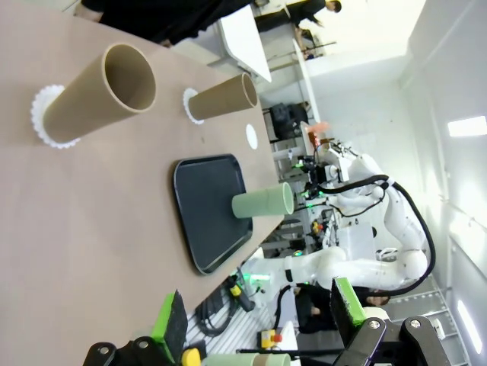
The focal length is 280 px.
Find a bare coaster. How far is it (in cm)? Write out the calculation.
Position in the image: (252, 136)
Edges: (248, 123), (254, 149)
Span in the image = √((254 - 248)² + (149 - 123)²) = 27 px
True span ≈ 9.7 cm
Distance = focal length · true span / span in the image = 280 · 9.7 / 27 = 100.6 cm
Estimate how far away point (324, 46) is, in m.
3.922
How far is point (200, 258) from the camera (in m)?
0.596
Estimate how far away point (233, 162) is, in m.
0.835
